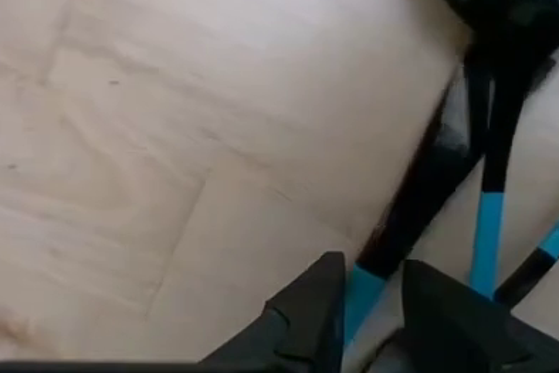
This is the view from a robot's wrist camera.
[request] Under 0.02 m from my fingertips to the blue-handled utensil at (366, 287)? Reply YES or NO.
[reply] YES
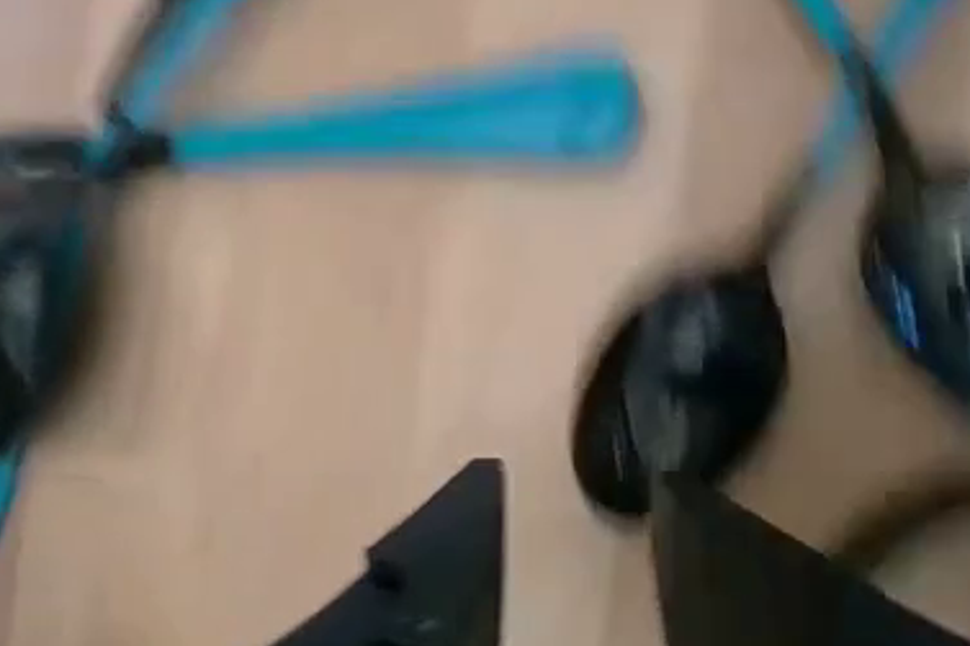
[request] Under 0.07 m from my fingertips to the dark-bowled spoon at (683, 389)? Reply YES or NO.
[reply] YES
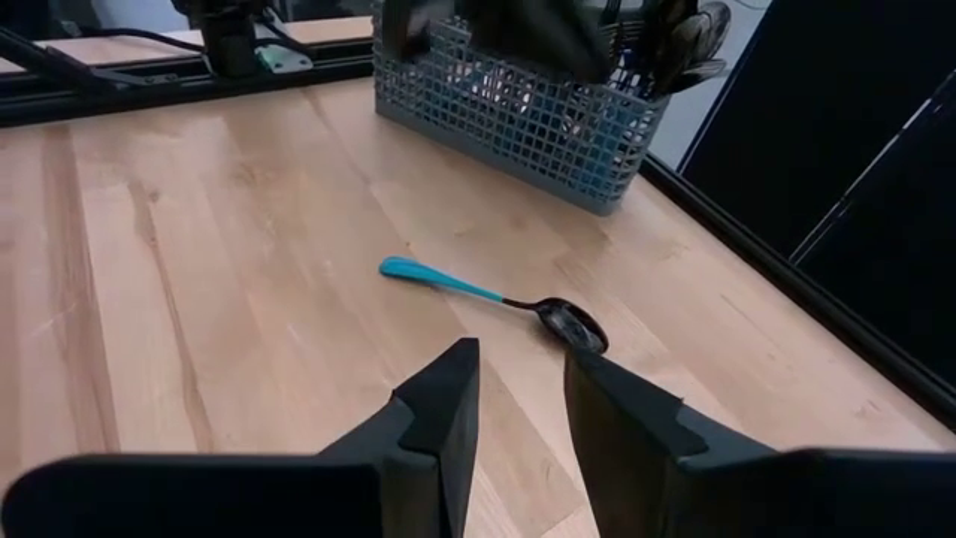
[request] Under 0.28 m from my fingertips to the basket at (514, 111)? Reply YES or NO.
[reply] NO
